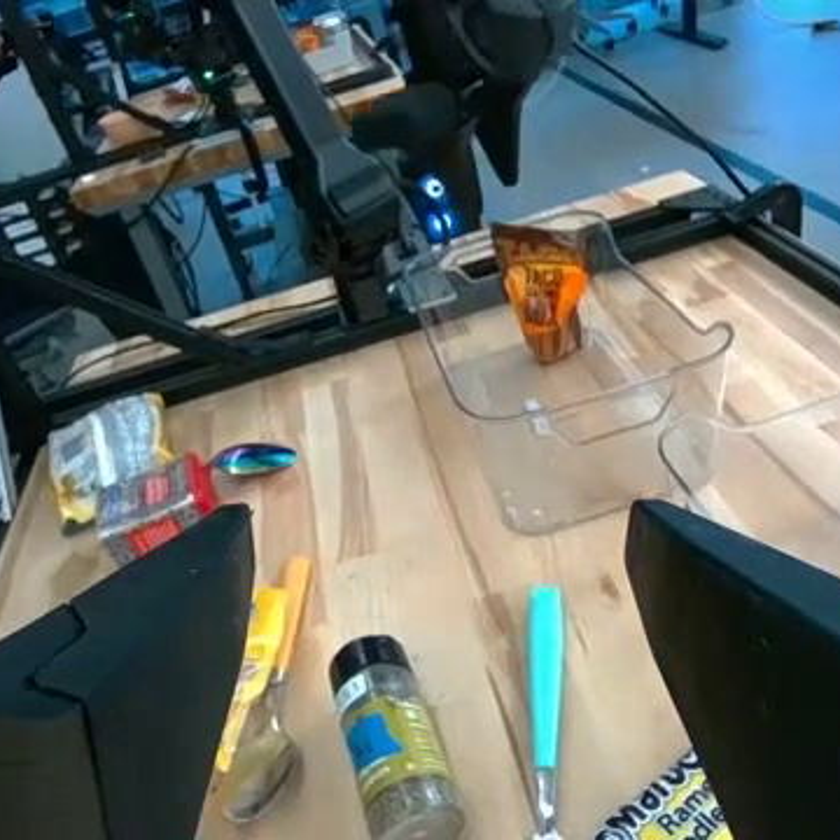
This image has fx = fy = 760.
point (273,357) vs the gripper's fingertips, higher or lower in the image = higher
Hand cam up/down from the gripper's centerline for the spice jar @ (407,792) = down
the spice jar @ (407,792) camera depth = 34 centimeters
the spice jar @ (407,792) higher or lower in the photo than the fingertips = lower
